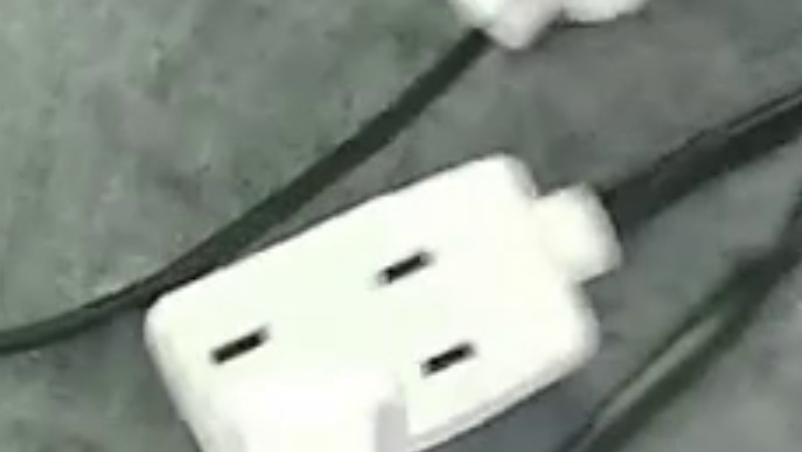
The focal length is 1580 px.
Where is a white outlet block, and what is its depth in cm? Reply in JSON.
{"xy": [443, 285], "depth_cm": 18.9}
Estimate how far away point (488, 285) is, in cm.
19.0
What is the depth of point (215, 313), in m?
0.188
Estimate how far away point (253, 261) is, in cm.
18.8
